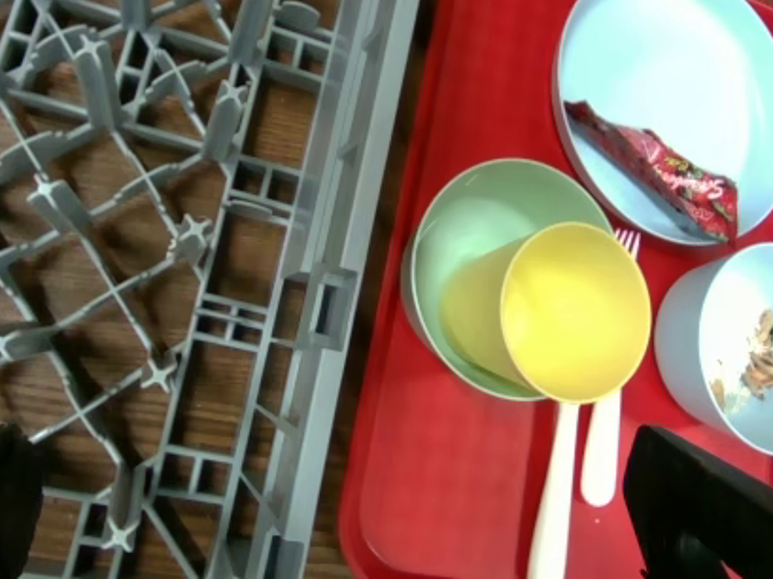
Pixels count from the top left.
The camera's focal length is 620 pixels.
In a left-right mirrored copy of this photo, which side shows the yellow cup, right or left?
Left.
In the camera image, the red snack wrapper is absent from which side of the yellow cup: right or left?
Left.
To grab the plate at x=669, y=61, should the gripper move toward the left or right side of the image?
Right.
In the camera's view, shifting the gripper which way, left or right, would narrow the sideways gap to the red snack wrapper?
Right.
